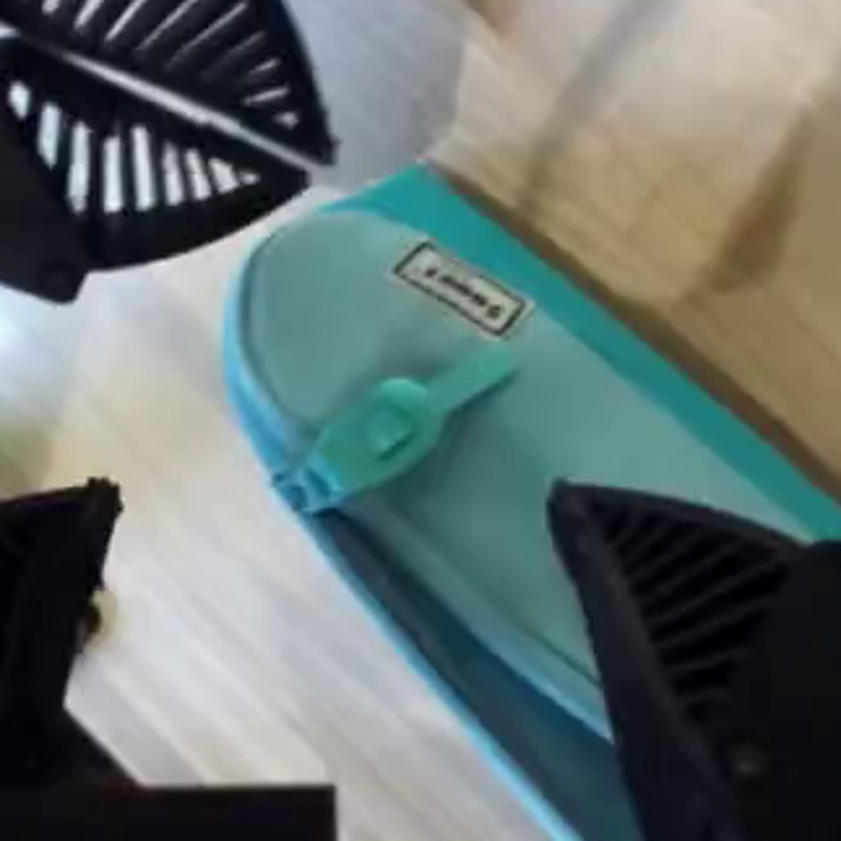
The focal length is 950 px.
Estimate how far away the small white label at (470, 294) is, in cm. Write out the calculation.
True size ≈ 3.3 cm
Edge pixels: (407, 258), (518, 322)
Size in the image = √((518 - 407)² + (322 - 258)²) = 128 px
Depth = focal length · true size / size in the image = 950 · 3.3 / 128 = 24.5 cm
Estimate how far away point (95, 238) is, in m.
0.195
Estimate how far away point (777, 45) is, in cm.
23.1
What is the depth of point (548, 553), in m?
0.214
